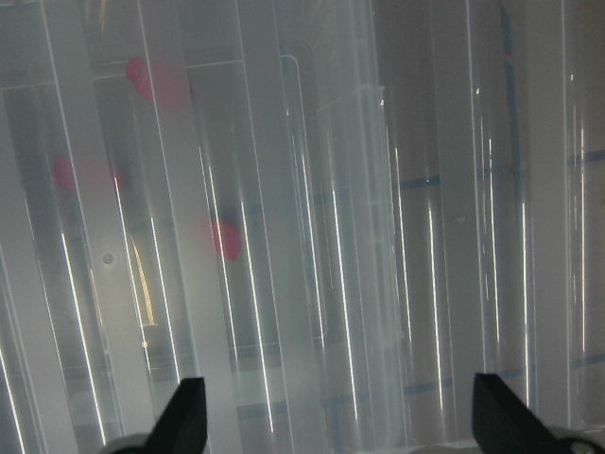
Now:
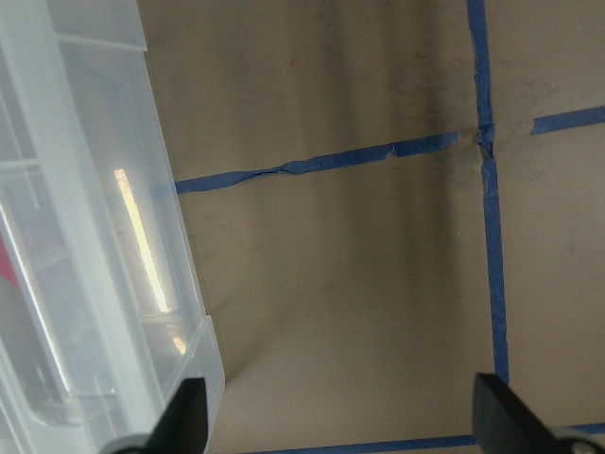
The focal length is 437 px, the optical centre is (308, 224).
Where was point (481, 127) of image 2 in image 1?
[513, 164]
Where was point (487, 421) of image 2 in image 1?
on the gripper
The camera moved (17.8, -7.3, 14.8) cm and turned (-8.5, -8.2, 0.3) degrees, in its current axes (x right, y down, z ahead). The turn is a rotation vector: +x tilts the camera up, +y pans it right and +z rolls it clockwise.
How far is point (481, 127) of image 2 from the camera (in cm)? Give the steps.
In image 1: (513, 164)
Lens distortion: small
With the camera's turn undone = (513, 164) rotated by (8.5, 8.2, -0.3) degrees = (604, 86)
Shift in x = 604 − 481 = 123 px
Pixels from centre = 604 − 308 = 296 px
Depth = (focal length × move right − pixels from centre × move ahead) ÷ shift = (437 × 17.8 − 296 × 14.8) ÷ 123 = (7778.6 − 4380.8) ÷ 123 = 3397.8 ÷ 123 = 27.6 cm
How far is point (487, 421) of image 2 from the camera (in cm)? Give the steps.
In image 1: it moves with the camera, so can't triangulate
Depth by eye ≈ 13.4 cm
